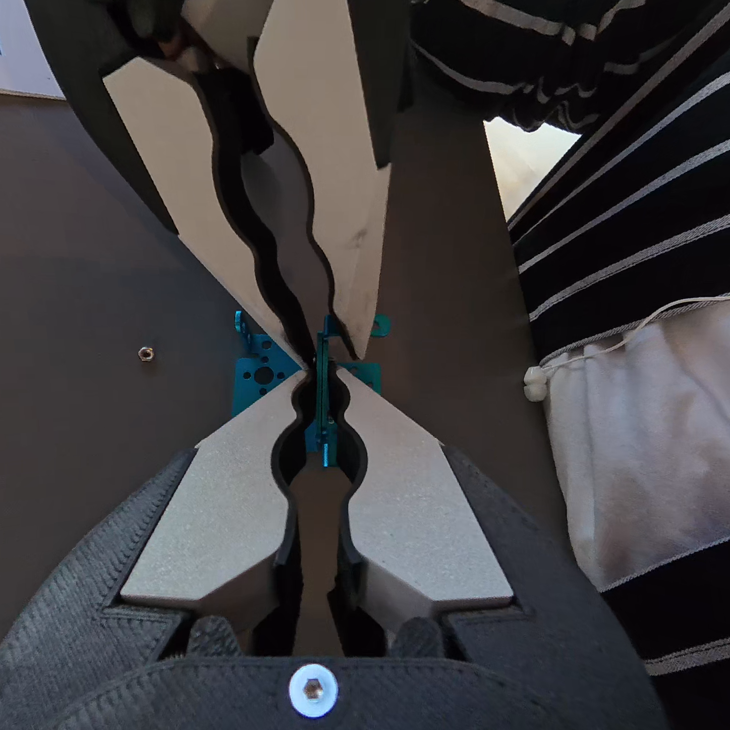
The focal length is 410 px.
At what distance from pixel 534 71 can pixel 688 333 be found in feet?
0.660

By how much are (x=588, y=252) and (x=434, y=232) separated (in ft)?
0.280

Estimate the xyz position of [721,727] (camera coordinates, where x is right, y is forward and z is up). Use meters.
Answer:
(0.140, 0.161, -0.146)

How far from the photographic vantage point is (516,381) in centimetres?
25.4

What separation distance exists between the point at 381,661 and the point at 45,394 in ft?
0.468

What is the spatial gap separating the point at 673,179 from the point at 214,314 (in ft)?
0.739

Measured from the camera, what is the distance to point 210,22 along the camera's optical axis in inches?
4.51

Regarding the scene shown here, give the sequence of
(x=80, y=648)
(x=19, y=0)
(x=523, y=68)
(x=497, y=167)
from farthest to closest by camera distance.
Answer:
(x=497, y=167), (x=523, y=68), (x=19, y=0), (x=80, y=648)

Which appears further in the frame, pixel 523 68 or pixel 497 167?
pixel 497 167

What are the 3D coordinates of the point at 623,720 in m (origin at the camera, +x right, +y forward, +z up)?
(0.032, 0.049, -0.045)

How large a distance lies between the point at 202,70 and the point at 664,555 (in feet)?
0.825

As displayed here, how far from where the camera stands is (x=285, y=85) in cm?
10.5

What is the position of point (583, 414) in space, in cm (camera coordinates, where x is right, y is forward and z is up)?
(11.3, 22.6, -3.0)

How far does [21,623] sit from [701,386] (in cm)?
24.6

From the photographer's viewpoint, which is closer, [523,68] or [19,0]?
[19,0]

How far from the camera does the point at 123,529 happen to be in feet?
0.225

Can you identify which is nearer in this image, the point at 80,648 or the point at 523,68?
the point at 80,648

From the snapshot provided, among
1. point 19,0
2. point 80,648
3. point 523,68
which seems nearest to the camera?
point 80,648

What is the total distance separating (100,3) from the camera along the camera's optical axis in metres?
0.100

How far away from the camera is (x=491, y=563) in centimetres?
6.8

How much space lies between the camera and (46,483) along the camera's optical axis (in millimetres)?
122

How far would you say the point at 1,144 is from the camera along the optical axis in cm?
15.2

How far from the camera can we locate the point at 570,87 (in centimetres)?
30.7
